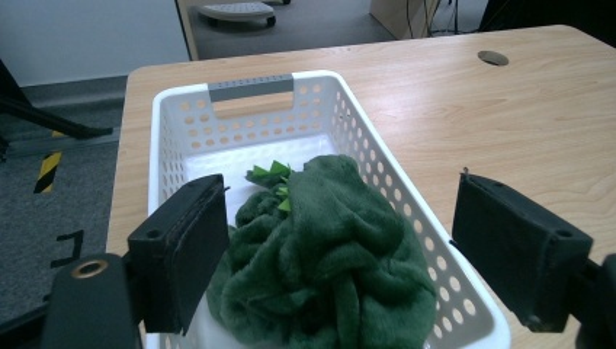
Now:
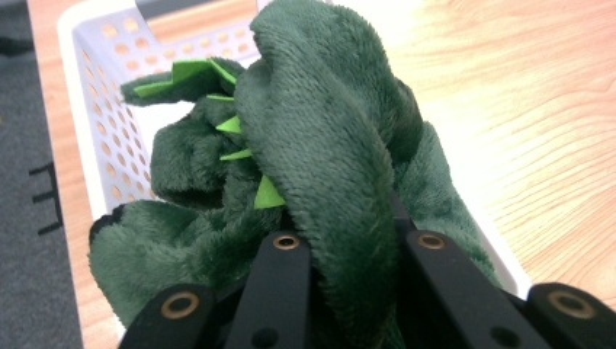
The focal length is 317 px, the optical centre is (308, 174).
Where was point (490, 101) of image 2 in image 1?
hidden
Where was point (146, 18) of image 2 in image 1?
[212, 101]
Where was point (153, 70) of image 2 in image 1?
[207, 139]
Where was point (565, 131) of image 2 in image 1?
hidden
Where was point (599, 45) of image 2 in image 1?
[574, 158]
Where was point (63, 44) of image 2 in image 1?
[153, 109]
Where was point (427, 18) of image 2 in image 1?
[427, 125]
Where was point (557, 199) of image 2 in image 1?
hidden
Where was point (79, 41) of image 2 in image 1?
[163, 109]
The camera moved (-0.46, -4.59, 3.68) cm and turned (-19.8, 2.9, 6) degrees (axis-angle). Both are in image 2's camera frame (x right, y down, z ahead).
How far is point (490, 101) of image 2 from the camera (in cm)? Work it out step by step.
Same point in image 1: hidden, so can't triangulate
Depth ≈ 27.2 cm
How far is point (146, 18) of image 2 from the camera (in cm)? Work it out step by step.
Same point in image 1: (212, 101)
Lens distortion: small
Without the rotation = (212, 101) rotated by (19.8, -2.9, -6) degrees = (163, -18)
Disparity in y = -18 − 18 = -36 px
Pixels from centre = -18 − 174 = -192 px
Depth = (focal length × move down − pixels from centre × move ahead) ÷ disparity = (317 × (-4.59) − (-192) × 3.68) ÷ (-36) = (-1455.03 − (-706.56)) ÷ (-36) = -748.47 ÷ (-36) = 20.8 cm
